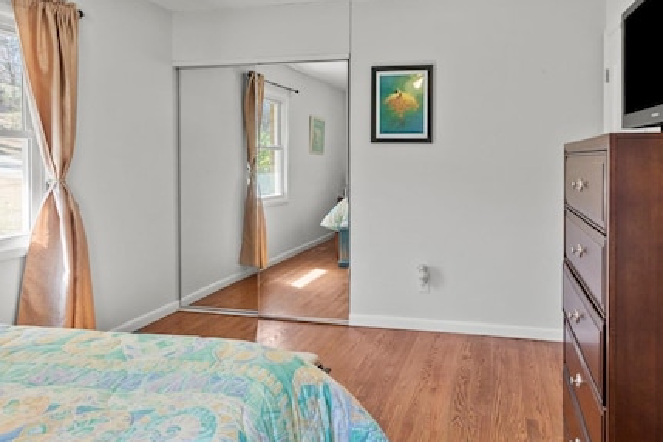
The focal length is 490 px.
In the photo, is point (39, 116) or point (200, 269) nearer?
point (39, 116)

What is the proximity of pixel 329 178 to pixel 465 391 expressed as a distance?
1843mm

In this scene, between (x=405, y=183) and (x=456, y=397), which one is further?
(x=405, y=183)

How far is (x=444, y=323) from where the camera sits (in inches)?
141

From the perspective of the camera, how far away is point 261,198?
394 centimetres

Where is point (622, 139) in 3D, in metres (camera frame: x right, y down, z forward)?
(0.71, -0.20, 1.14)

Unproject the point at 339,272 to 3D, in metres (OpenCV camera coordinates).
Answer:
(0.07, 0.40, 3.92)

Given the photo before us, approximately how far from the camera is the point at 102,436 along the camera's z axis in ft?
3.52

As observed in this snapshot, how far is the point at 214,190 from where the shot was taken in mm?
4036

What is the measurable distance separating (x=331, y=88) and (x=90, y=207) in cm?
186

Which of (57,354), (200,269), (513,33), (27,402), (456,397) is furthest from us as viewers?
(200,269)

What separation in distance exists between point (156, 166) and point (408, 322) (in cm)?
226

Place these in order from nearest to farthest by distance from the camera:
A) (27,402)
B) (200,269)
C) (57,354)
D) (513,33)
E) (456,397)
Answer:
(27,402), (57,354), (456,397), (513,33), (200,269)

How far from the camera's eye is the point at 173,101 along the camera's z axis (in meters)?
3.97

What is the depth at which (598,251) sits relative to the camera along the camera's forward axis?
130cm

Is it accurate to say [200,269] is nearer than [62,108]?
No

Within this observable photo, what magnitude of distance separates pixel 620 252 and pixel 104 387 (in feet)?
4.36

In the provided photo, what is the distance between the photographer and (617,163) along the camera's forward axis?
3.78ft

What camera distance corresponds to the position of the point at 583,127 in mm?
3181

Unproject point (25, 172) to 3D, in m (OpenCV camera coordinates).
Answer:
(-1.72, -0.28, 2.84)

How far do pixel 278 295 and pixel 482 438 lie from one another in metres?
2.13

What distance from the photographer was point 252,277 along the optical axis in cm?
408

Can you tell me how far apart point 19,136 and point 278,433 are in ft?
7.95
